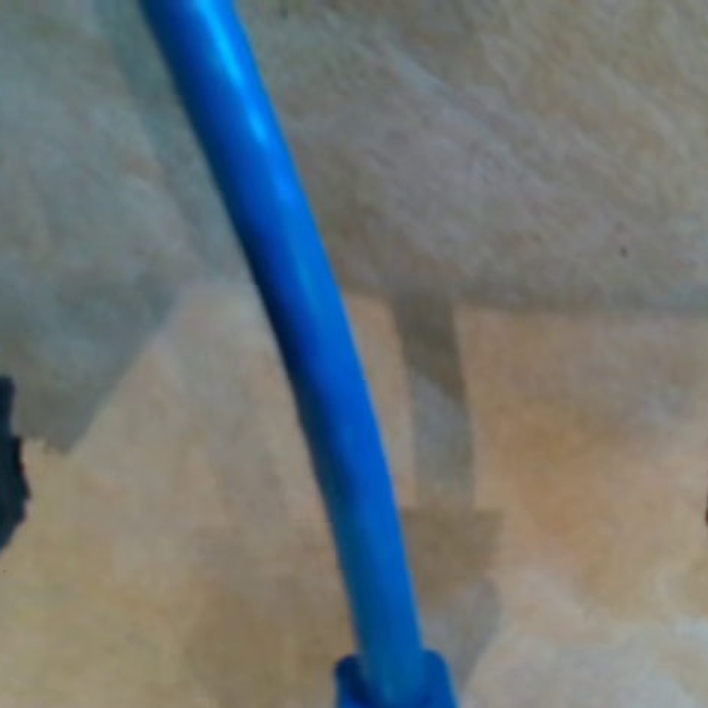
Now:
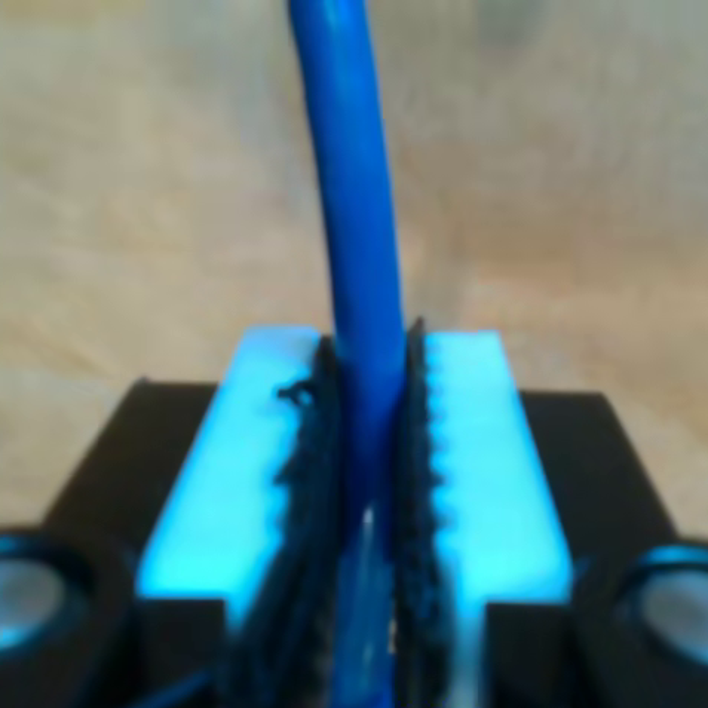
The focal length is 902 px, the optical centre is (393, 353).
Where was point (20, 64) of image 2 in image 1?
out of view
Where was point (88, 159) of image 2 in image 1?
out of view
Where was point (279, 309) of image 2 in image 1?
out of view
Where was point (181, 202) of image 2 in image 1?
out of view
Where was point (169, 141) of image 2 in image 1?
out of view
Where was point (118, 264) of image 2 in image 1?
out of view
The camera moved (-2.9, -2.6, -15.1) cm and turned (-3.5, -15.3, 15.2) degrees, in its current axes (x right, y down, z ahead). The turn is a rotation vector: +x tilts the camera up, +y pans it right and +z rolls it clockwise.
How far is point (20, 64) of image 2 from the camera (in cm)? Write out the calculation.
Same point in image 1: out of view, so can't triangulate
Depth ≈ 26.4 cm
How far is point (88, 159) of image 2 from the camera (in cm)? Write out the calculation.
Same point in image 1: out of view, so can't triangulate
Depth ≈ 27.9 cm
